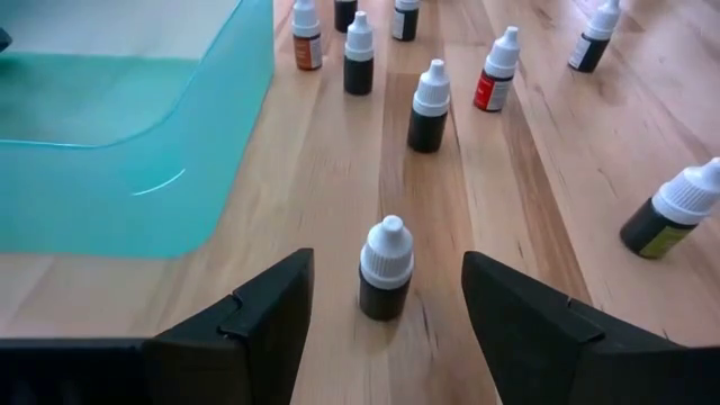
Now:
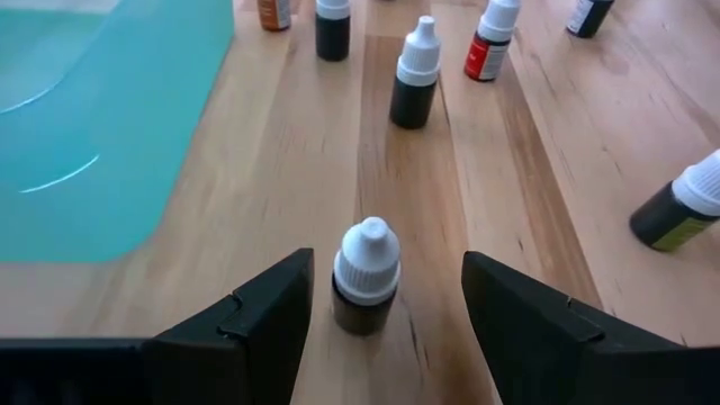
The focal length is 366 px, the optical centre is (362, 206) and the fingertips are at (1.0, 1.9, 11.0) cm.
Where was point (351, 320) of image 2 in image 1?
[373, 304]
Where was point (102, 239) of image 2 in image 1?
[174, 238]
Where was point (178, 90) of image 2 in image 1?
[233, 121]
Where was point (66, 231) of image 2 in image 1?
[150, 230]
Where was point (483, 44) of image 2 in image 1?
[489, 80]
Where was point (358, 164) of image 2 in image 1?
[379, 183]
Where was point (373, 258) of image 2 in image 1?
[392, 246]
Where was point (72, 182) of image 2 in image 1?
[163, 190]
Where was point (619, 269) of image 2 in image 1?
[609, 274]
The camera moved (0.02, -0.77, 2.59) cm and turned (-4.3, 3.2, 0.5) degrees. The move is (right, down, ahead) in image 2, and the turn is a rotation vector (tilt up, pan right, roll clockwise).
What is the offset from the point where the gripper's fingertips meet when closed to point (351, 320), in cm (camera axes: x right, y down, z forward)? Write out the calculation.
In image 1: (373, 304)
Lens distortion: small
Corrected for the turn = (373, 304) rotated by (4.3, -3.2, -0.5) degrees = (353, 275)
Disparity in y = 275 - 320 = -45 px
Pixels from centre = 275 - 206 = 69 px
Depth = (focal length × move down - pixels from centre × move ahead) / disparity = (366 × (-0.77) - 69 × 2.59) / (-45) = (-281.82 - 178.71) / (-45) = -460.53 / (-45) = 10.2 cm
Right of the camera = (x - centre x) × depth / focal length = (351 - 362) × 10.2 / 366 = -0.3 cm
Down from the camera = (y - centre y) × depth / focal length = (320 - 206) × 10.2 / 366 = 3.2 cm
From the fingertips = (right, down, depth) - fingertips = (-0.3, 3.2, 10.2) - (1.0, 1.9, 11.0) = (-1.3, 1.3, -0.8) cm
Between the fingers? yes
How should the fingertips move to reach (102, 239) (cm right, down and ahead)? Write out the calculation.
In image 1: (174, 238)
Lens distortion: small
Corrected for the turn = (174, 238) rotated by (4.3, -3.2, -0.5) degrees = (148, 213)
Disparity in x = 148 - 102 = 46 px
Pixels from centre = 148 - 362 = -214 px
Depth = (focal length × move right - pixels from centre × move ahead) / disparity = (366 × 0.02 - (-214) × 2.59) / 46 = (7.32 - (-554.26)) / 46 = 561.58 / 46 = 12.2 cm
Right of the camera = (x - centre x) × depth / focal length = (102 - 362) × 12.2 / 366 = -8.7 cm
Down from the camera = (y - centre y) × depth / focal length = (239 - 206) × 12.2 / 366 = 1.1 cm
From the fingertips = (right, down, depth) - fingertips = (-8.7, 1.1, 12.2) - (1.0, 1.9, 11.0) = (-9.7, -0.8, 1.2) cm
Between the fingers? no
